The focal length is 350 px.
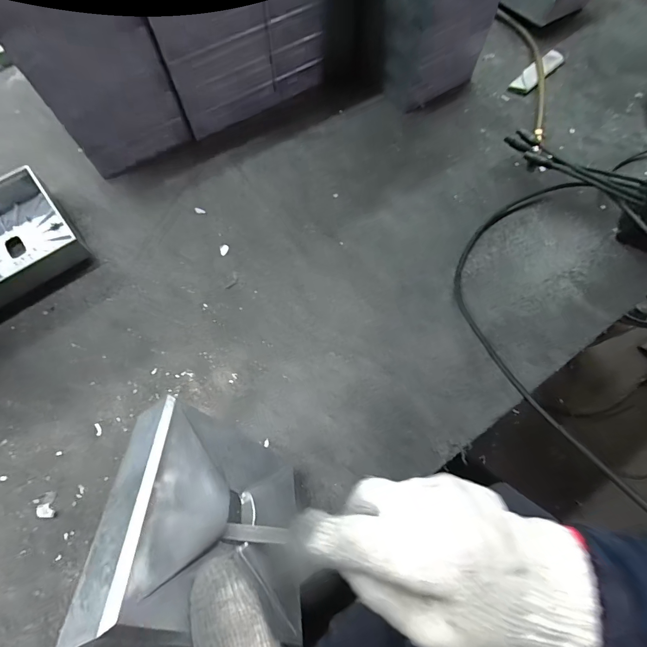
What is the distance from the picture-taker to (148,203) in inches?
17.47

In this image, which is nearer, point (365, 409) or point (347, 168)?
point (365, 409)

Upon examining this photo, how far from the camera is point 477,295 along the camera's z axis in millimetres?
394

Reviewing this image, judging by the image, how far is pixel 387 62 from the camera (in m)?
0.491

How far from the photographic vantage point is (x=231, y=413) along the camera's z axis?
1.134 ft

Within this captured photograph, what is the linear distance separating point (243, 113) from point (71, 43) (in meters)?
0.205

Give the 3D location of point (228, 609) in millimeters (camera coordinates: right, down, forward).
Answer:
(-46, 139, 172)

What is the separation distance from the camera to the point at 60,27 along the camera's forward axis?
0.328 m

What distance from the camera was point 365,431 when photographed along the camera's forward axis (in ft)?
1.117

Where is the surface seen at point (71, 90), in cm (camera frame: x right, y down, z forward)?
(-26.2, -24.2, 36.5)

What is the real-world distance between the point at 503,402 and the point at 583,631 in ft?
0.637

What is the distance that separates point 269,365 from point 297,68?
1.378 feet

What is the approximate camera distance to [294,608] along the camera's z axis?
22.8cm

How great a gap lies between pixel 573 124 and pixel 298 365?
20.59 inches

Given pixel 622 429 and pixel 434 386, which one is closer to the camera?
pixel 434 386

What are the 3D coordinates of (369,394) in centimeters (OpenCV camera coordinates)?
(4.6, 7.1, 35.4)

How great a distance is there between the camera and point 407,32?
43.9 centimetres

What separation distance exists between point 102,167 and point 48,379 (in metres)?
0.266

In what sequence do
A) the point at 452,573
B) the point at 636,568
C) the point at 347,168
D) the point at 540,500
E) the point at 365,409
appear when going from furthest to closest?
1. the point at 540,500
2. the point at 347,168
3. the point at 365,409
4. the point at 636,568
5. the point at 452,573

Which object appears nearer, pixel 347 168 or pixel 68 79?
pixel 68 79

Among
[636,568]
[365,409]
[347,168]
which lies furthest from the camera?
[347,168]

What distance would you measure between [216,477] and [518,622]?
0.182 m

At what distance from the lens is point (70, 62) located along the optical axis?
350mm
